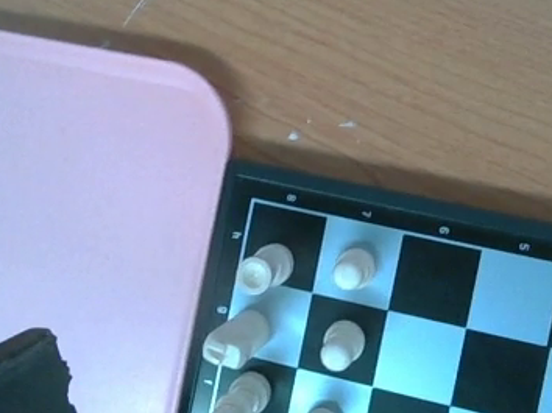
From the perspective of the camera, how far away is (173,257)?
0.929 ft

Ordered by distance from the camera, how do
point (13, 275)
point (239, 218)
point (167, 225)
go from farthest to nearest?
1. point (13, 275)
2. point (167, 225)
3. point (239, 218)

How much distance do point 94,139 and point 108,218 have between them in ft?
0.12

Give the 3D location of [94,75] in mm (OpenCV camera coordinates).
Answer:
(-83, -61, 289)

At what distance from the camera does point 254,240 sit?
0.849ft

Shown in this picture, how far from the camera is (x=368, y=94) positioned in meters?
0.26

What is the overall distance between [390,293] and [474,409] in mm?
56

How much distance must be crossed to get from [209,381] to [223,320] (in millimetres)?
26

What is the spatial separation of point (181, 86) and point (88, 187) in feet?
0.21

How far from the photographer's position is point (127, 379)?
292mm

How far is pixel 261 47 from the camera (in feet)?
0.89

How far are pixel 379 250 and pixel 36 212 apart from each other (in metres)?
0.16

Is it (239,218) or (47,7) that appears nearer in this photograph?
(239,218)

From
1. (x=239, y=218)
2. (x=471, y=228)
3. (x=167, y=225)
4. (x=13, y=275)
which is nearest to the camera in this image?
(x=471, y=228)

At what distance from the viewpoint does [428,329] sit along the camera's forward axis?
0.24 m

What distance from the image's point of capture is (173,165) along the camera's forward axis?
28.1 cm

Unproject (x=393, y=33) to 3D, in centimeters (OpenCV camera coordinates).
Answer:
(5.1, -7.5, 25.5)

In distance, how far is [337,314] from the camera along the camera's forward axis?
25.1 cm

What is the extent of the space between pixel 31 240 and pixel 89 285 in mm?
36

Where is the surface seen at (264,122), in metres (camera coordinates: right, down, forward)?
(-0.005, -0.037, 0.272)

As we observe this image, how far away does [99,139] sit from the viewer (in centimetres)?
29.1

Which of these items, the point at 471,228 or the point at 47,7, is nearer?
the point at 471,228
